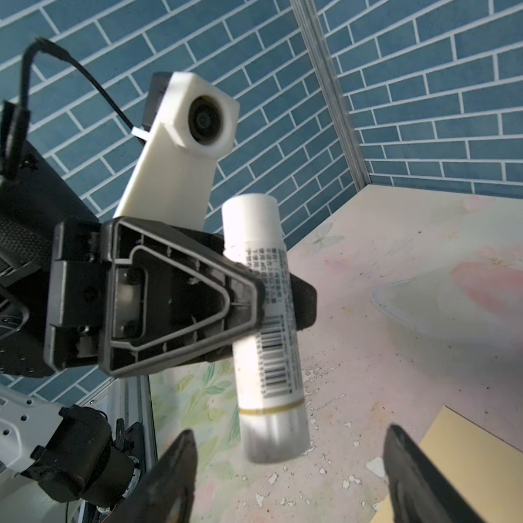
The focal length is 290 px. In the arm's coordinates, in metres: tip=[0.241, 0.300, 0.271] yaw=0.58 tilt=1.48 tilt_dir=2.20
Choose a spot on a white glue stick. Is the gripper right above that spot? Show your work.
White glue stick: pixel (266, 353)
Going straight down, the gripper lands at: (283, 442)
Error right in the image ~ 0.003 m
Error up in the image ~ 0.018 m
Image right, in the arm's axes = (cos(yaw), sin(yaw)) = (cos(0.58), sin(0.58)) = (0.836, 0.548)
Image up, in the arm's axes = (-sin(yaw), cos(yaw)) = (-0.548, 0.836)
Move = error right * image right + error up * image up = 0.003 * (0.836, 0.548) + 0.018 * (-0.548, 0.836) = (-0.007, 0.017) m
Target = tip + move = (0.241, 0.300) + (-0.007, 0.017) = (0.234, 0.317) m
Distance to move = sqrt((-0.007)**2 + 0.017**2) = 0.018 m
Lined up (within 0.02 m)? 0.018 < 0.02, so yes
